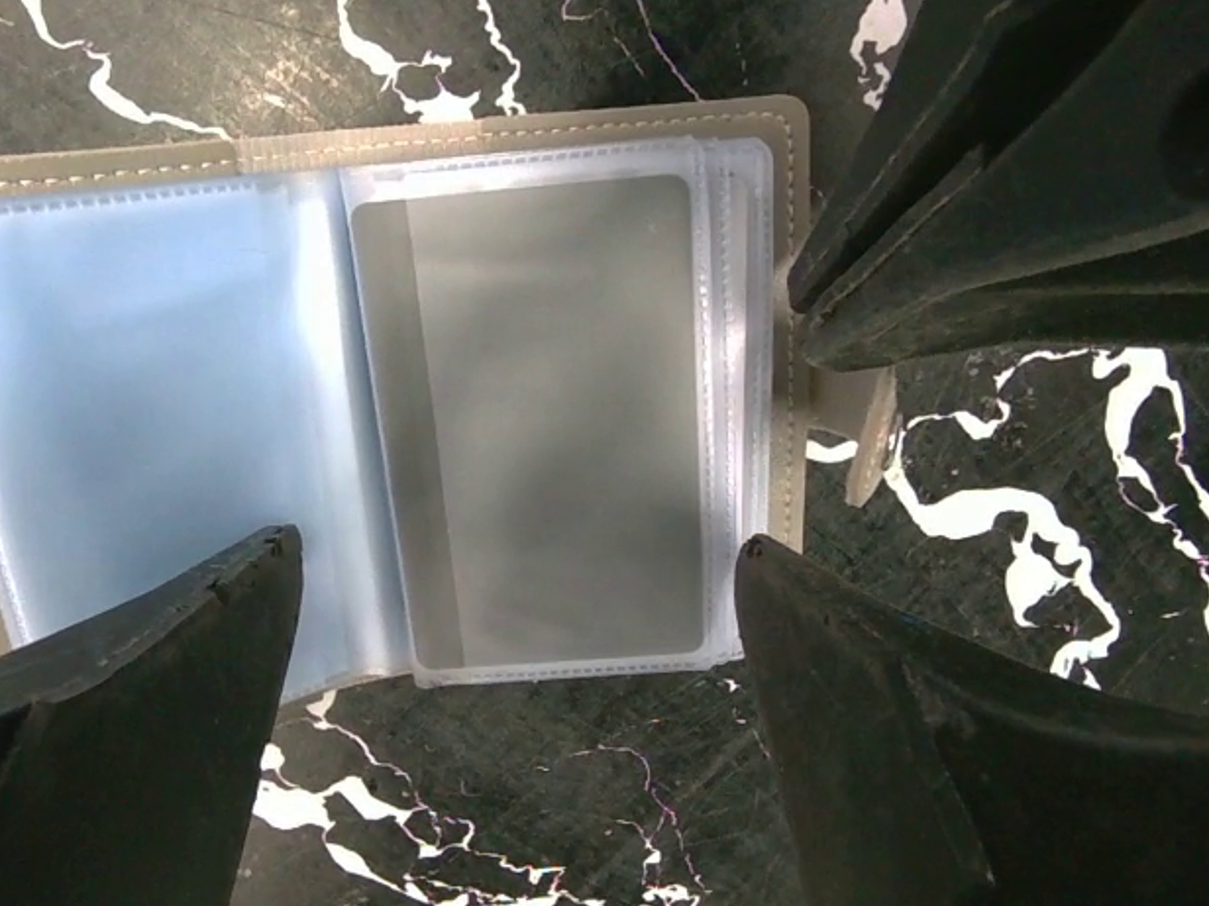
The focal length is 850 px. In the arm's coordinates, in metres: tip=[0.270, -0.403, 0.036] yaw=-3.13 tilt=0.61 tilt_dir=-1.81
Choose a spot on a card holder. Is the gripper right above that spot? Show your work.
Card holder: at (413, 350)
Spot straight below the gripper: (514, 547)
Gap right in the picture ~ -0.017 m
Gap up in the picture ~ 0.035 m
Picture right, in the arm's axes = (cos(yaw), sin(yaw)) = (cos(-3.13), sin(-3.13)) = (-1.000, -0.012)
Picture up, in the arm's axes = (-sin(yaw), cos(yaw)) = (0.012, -1.000)
Move = gap right * picture right + gap up * picture up = -0.017 * (-1.000, -0.012) + 0.035 * (0.012, -1.000) = (0.017, -0.035) m
Goal = tip + move = (0.270, -0.403) + (0.017, -0.035) = (0.287, -0.438) m
Length of the move = sqrt(0.017**2 + (-0.035)**2) = 0.039 m
Lined up (within 0.02 m)? 0.039 >= 0.02, so no
